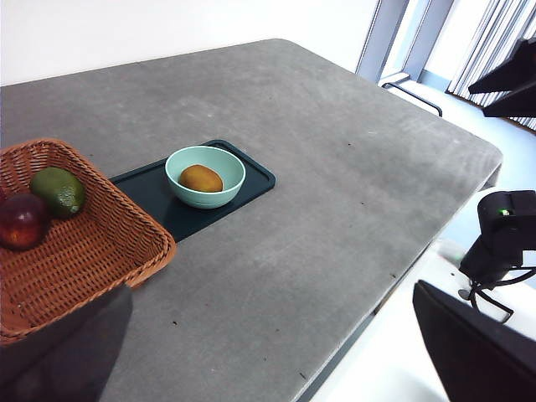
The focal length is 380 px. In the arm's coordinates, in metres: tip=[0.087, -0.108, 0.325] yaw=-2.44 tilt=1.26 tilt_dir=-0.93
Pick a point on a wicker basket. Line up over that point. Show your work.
Wicker basket: at (75, 242)
Going straight down, the gripper lands: below the image
Offset right in the image ≈ -0.210 m
Offset up in the image ≈ 0.273 m
Image right, in the arm's axes = (cos(yaw), sin(yaw)) = (cos(-2.44), sin(-2.44)) = (-0.764, -0.645)
Image up, in the arm's axes = (-sin(yaw), cos(yaw)) = (0.645, -0.764)
Move = offset right · image right + offset up · image up = -0.210 · (-0.764, -0.645) + 0.273 · (0.645, -0.764) = (0.337, -0.073) m
Target = tip + move = (0.087, -0.108) + (0.337, -0.073) = (0.424, -0.181) m
Length of the move = √(0.337² + (-0.073)²) = 0.345 m
Lined up before moving (within 0.02 m)? 0.345 ≥ 0.02, so no
